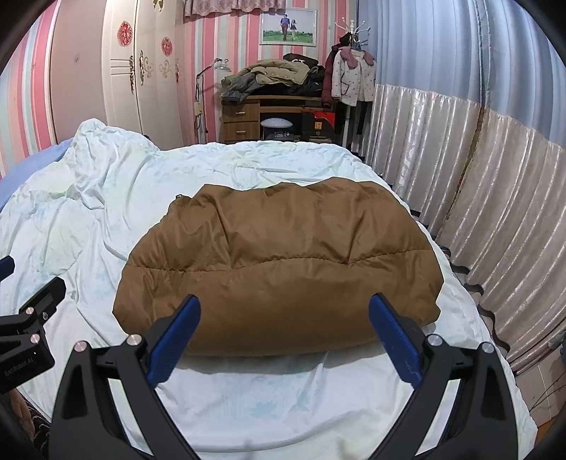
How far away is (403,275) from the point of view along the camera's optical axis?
32.1 cm

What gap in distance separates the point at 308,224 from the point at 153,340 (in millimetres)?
293

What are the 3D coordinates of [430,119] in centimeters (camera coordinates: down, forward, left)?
(-74.2, 104.9, -96.4)

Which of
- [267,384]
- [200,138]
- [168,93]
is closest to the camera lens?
[267,384]

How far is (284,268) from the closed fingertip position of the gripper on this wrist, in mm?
157

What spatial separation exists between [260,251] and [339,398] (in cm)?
24.2

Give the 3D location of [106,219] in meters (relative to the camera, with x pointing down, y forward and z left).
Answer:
(-0.043, 0.522, 0.565)

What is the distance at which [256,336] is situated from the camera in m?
0.26

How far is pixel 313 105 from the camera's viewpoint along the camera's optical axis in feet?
6.08

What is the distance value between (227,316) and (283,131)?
2040mm

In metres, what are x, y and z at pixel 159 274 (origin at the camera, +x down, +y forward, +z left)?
(0.067, 0.306, 0.200)

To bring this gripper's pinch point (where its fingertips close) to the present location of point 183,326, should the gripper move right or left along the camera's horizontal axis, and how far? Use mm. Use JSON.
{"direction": "left", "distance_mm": 47}

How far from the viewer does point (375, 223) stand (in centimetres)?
37.0

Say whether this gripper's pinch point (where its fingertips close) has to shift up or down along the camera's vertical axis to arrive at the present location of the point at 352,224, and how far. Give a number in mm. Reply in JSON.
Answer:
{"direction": "up", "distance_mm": 50}

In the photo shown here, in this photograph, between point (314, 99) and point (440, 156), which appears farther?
point (314, 99)

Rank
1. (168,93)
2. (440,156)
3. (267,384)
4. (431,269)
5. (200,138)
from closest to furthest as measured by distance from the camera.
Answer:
(267,384)
(431,269)
(440,156)
(168,93)
(200,138)

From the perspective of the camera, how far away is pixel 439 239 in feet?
3.62

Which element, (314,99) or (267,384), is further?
(314,99)

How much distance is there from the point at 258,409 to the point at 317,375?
3.84 inches

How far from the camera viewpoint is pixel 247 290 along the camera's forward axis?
0.890ft

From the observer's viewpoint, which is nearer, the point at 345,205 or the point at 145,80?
the point at 345,205

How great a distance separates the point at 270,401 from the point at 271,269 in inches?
7.46

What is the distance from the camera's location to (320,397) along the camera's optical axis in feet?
0.76

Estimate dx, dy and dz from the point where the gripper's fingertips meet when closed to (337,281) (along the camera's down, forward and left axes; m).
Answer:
(0.029, 0.152, -0.070)

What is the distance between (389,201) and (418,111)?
1298mm

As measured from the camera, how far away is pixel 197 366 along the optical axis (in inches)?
10.41

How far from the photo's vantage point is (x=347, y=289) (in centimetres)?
27.9
